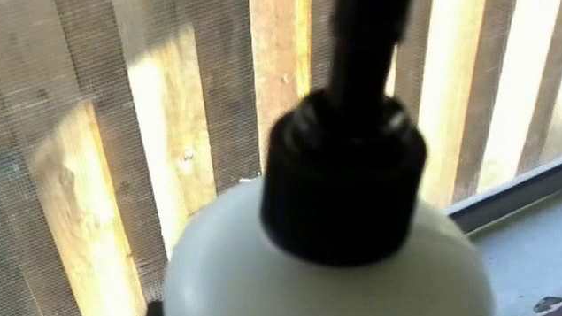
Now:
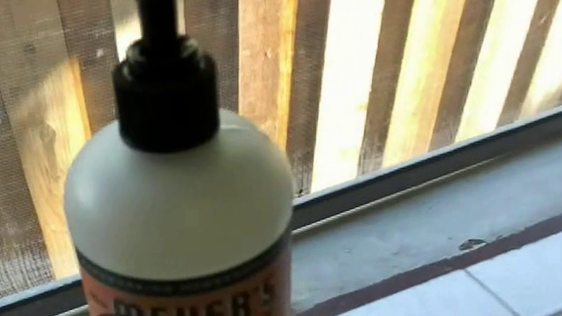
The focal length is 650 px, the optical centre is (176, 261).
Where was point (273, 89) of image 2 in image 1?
hidden
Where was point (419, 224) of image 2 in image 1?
hidden
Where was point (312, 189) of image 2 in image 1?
hidden
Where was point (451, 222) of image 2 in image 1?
[519, 276]
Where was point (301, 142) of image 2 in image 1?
hidden
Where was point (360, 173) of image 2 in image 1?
hidden
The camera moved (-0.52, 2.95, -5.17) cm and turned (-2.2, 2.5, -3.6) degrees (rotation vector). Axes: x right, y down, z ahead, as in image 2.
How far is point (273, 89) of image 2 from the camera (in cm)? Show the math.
Match in image 1: hidden, so can't triangulate
Depth by eye ≈ 35.2 cm
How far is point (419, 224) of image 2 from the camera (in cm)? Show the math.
Match in image 1: hidden, so can't triangulate
Depth by eye ≈ 40.5 cm
